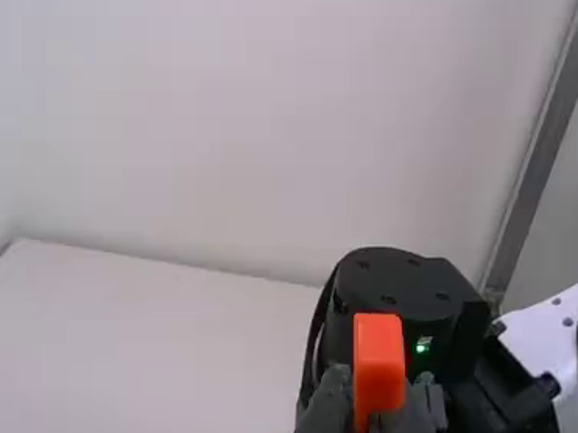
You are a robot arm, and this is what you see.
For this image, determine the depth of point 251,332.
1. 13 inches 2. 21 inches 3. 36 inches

3. 36 inches

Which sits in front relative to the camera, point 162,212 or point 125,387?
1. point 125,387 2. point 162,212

1. point 125,387

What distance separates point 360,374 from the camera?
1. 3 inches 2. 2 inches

1. 3 inches

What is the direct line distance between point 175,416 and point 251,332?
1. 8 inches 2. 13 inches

1. 8 inches

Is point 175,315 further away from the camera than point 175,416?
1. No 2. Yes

2. Yes

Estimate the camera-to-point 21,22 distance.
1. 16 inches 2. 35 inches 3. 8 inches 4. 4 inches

2. 35 inches

